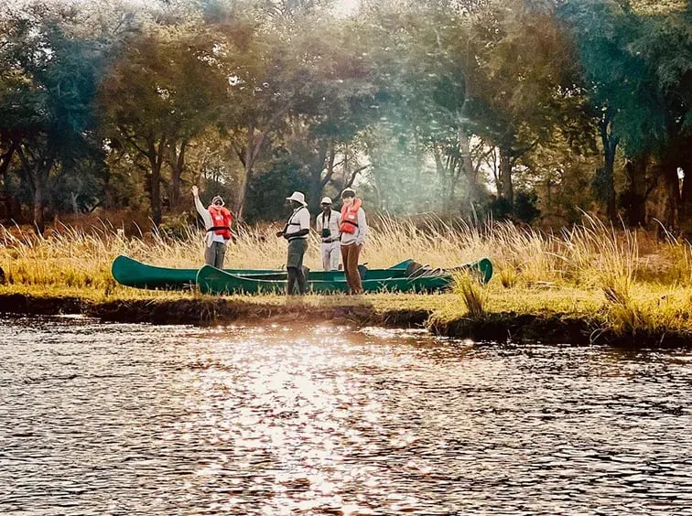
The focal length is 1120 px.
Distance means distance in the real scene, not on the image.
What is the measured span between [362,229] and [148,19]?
34274 mm

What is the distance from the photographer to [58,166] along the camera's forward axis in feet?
194

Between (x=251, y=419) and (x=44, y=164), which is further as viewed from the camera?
(x=44, y=164)

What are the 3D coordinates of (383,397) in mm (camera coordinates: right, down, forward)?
(334, 1258, 10109)

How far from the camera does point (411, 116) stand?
4619 centimetres

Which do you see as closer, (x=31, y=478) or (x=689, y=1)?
(x=31, y=478)

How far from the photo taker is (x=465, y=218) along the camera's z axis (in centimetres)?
4241

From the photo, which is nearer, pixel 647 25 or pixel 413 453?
pixel 413 453

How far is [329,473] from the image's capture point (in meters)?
7.00

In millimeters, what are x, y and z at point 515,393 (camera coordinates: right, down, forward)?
(1574, 1260, 10398)

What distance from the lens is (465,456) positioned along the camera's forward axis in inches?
299

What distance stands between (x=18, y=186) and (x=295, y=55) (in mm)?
21659

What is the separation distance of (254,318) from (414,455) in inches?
396

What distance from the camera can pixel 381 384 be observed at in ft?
35.9

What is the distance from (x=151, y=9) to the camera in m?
52.7

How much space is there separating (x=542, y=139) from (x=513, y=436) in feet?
126

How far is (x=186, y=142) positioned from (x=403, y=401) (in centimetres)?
4257

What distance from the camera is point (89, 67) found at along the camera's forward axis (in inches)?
1815

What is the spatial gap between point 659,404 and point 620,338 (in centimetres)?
501

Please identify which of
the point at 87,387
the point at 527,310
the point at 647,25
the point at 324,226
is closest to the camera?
the point at 87,387

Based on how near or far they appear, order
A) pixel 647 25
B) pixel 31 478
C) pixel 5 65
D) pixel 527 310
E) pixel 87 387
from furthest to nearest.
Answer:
pixel 5 65 → pixel 647 25 → pixel 527 310 → pixel 87 387 → pixel 31 478

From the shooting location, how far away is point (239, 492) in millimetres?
6488

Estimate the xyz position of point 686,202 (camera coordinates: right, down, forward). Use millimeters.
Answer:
(12252, -1995, 40406)
